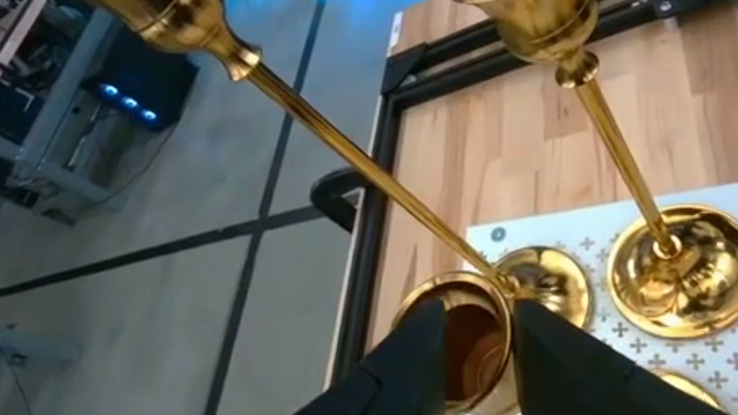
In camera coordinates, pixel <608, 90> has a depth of 0.495 m.
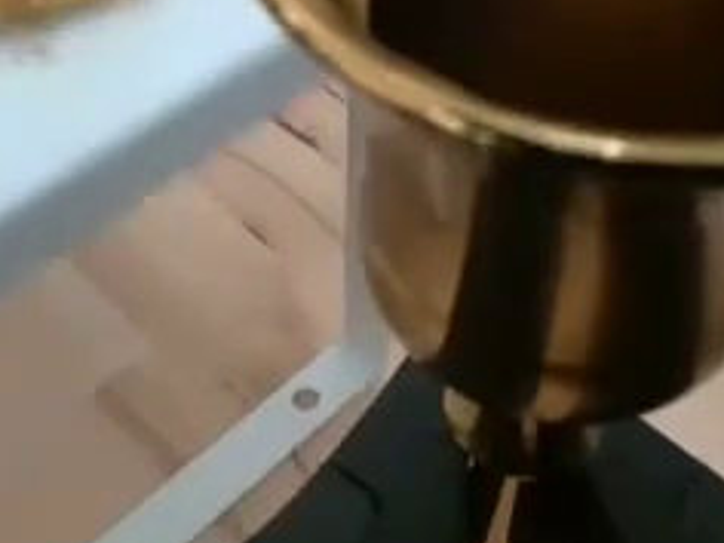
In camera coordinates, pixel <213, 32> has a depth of 0.137 m.
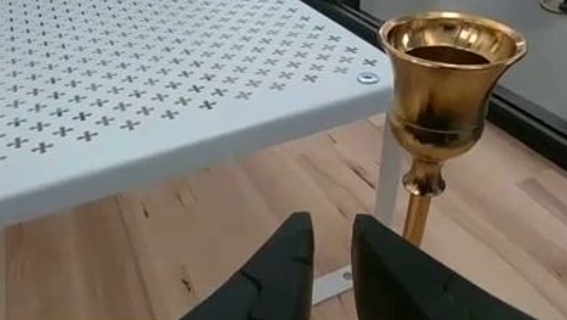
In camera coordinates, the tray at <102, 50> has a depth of 0.231 m.
